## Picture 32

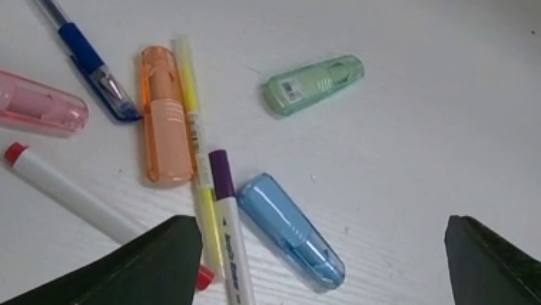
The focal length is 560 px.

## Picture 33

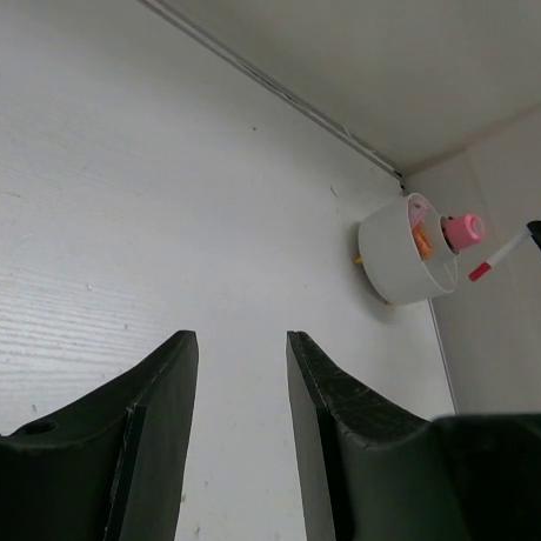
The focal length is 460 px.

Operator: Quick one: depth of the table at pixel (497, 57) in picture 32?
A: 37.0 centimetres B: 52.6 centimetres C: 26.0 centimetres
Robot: B
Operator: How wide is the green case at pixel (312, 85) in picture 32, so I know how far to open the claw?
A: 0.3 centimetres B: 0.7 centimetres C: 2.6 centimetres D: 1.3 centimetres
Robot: C
